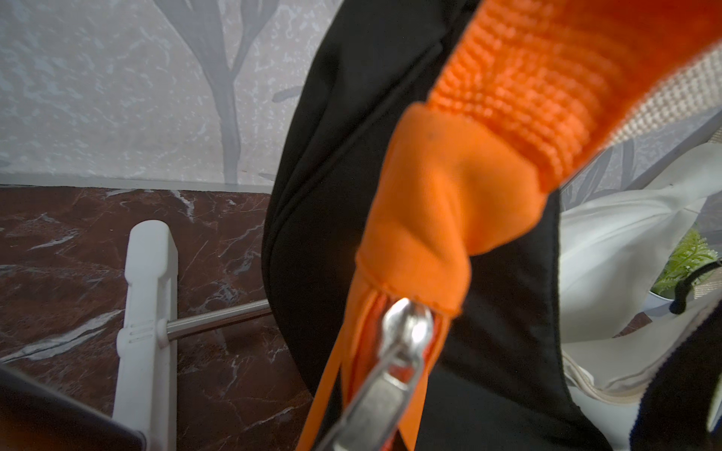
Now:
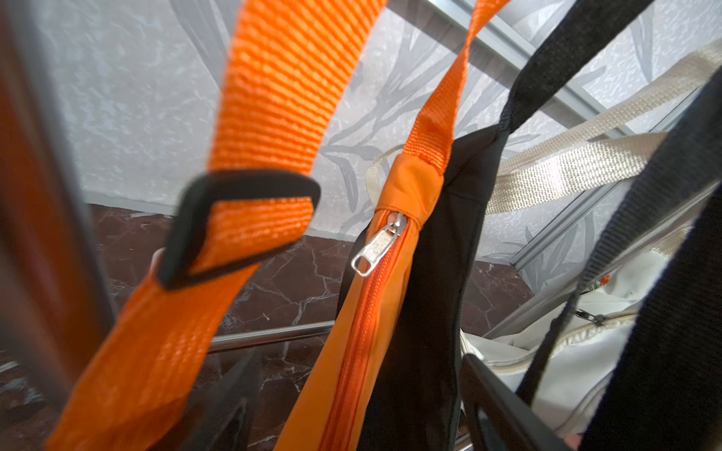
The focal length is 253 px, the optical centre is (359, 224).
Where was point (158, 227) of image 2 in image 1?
[139, 203]
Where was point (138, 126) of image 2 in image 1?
[88, 86]
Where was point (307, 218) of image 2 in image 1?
moved
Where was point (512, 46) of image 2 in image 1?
out of view
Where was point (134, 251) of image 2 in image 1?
[115, 232]
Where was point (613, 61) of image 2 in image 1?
out of view
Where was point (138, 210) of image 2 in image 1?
[115, 187]
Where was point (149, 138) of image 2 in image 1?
[105, 101]
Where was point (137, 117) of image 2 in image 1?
[82, 75]
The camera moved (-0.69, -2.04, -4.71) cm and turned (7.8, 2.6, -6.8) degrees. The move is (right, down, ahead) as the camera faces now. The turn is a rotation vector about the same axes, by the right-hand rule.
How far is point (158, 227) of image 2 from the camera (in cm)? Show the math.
Match in image 1: (139, 203)
Lens distortion: small
Corrected for the turn = (139, 203) rotated by (-7.8, -2.6, 6.8) degrees = (122, 210)
Disparity in x = 122 - 158 = -36 px
Pixels from centre = 122 - 359 = -237 px
Depth = (focal length * move right - pixels from centre * move ahead) / disparity = (253 * (-0.69) - (-237) * (-4.71)) / (-36) = (-174.57 - 1116.27) / (-36) = -1290.84 / (-36) = 35.9 cm
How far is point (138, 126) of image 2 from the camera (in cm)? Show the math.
Match in image 1: (88, 86)
Lens distortion: small, but non-square pixels can throw off triangulation
Depth by eye: about 33.6 cm
